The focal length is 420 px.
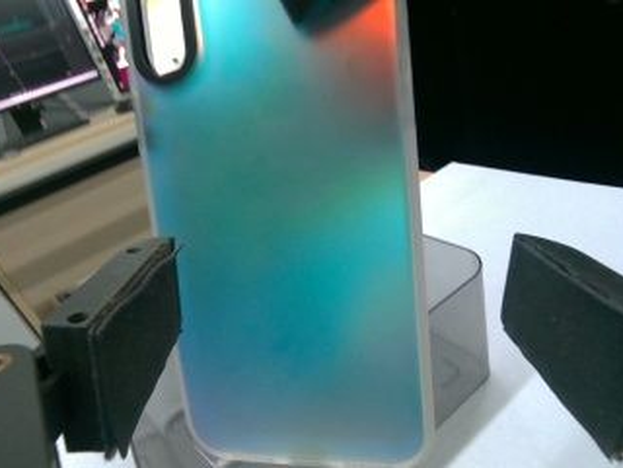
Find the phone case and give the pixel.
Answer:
(293,223)

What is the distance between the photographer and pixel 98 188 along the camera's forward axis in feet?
4.295

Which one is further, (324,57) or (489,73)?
(489,73)

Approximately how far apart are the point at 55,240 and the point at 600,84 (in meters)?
1.589

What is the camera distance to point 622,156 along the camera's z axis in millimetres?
1129

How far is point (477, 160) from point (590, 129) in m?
0.391

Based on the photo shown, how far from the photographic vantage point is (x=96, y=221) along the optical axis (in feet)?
4.387

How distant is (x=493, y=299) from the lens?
376mm

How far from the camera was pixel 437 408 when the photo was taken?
27.9 centimetres

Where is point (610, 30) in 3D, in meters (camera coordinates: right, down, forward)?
(0.703, -0.480, 1.015)

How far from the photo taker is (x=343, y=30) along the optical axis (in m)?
0.115

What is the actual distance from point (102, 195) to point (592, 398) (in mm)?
1451

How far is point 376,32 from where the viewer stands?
0.373ft

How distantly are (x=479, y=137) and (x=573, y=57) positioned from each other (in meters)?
0.382

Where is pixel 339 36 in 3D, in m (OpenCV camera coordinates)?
(0.008, -0.054, 0.116)

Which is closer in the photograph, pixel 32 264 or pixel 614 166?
pixel 614 166

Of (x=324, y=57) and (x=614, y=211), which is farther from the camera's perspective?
(x=614, y=211)

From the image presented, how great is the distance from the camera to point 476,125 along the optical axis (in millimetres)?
1442
